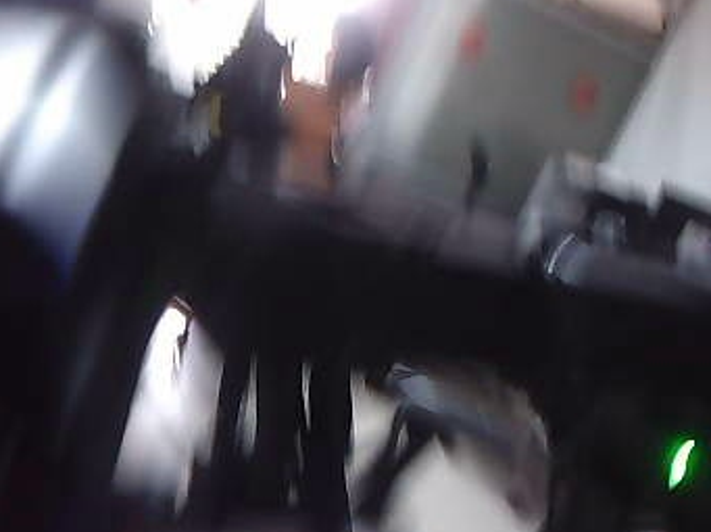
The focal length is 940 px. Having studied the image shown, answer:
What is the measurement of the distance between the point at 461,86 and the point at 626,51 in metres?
1.018

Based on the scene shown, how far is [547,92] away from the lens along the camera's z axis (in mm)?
5324

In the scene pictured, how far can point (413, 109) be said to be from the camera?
16.903 ft

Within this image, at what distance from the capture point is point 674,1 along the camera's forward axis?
535.1cm

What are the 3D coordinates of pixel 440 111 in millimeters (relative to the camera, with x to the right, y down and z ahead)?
(476, -857, 5195)

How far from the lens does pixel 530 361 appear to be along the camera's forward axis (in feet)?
1.094

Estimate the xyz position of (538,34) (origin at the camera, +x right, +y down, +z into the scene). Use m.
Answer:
(1.032, -1.300, 5.221)

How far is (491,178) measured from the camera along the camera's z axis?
210.93 inches

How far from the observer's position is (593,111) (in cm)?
541.6

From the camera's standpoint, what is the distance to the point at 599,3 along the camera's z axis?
5260 mm

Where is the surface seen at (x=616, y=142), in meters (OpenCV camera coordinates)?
(1.528, -0.721, 5.497)

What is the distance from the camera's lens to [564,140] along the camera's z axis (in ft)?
17.769

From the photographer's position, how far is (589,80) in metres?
5.364
